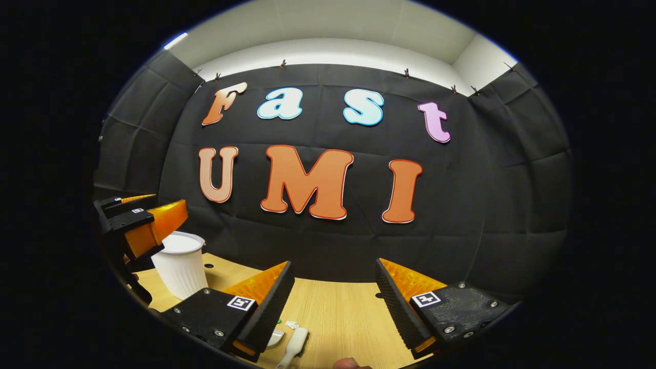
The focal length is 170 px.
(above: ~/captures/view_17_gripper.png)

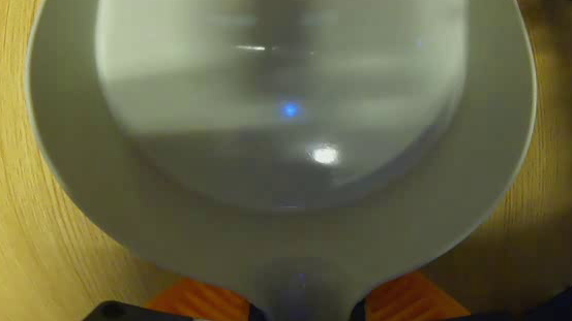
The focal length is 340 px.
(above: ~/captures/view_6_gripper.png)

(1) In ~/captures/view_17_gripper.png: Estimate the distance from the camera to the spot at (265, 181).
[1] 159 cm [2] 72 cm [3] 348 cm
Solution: [2] 72 cm
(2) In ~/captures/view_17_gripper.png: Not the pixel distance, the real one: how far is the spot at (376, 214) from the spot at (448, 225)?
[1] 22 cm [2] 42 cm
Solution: [2] 42 cm
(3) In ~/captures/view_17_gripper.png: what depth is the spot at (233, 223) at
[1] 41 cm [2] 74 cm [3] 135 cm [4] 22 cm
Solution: [2] 74 cm
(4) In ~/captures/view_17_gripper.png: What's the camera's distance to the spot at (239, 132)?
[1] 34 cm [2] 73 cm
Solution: [2] 73 cm
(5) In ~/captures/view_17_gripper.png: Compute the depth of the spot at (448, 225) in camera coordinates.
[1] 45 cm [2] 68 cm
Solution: [2] 68 cm
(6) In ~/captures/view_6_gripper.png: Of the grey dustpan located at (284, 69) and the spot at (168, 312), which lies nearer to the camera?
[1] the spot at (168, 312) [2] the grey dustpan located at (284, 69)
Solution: [1] the spot at (168, 312)
